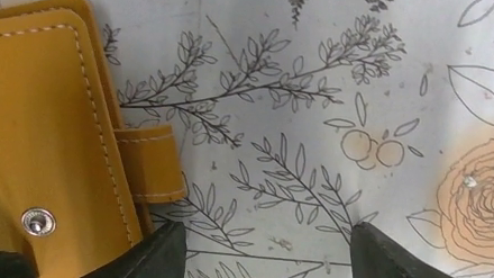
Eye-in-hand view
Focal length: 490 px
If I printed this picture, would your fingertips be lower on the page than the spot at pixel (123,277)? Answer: no
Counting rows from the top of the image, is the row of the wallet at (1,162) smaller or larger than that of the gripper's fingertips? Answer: smaller
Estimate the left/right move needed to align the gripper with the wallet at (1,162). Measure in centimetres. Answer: left 6.7
